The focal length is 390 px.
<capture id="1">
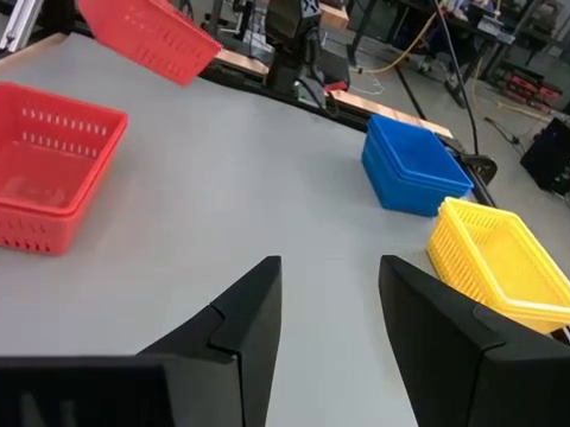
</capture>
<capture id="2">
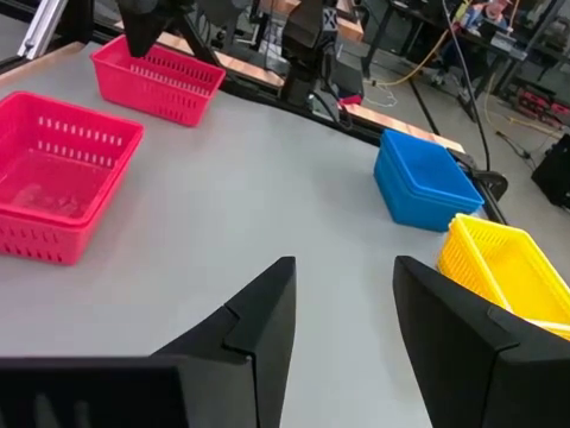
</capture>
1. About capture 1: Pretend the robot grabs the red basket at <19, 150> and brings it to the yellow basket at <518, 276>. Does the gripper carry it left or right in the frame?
Right.
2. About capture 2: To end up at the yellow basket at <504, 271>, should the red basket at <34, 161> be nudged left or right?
Right.
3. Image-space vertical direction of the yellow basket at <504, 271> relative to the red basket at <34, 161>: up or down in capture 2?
Down.
